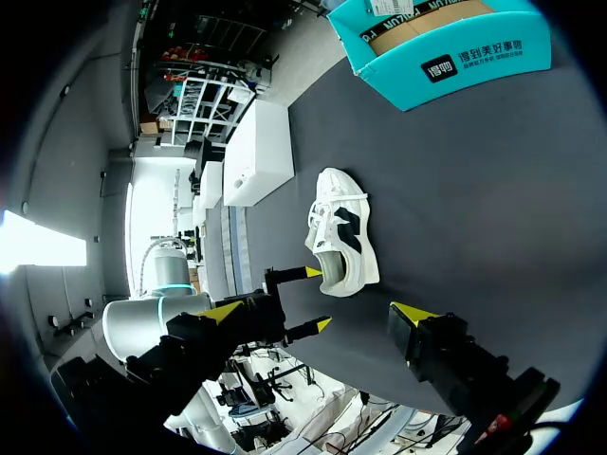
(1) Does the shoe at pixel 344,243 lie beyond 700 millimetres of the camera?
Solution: No
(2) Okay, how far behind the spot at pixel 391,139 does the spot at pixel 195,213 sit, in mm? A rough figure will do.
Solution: ~1958 millimetres
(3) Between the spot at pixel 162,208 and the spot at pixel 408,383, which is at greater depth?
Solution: The spot at pixel 162,208
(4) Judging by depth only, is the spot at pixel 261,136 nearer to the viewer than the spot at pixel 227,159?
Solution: Yes
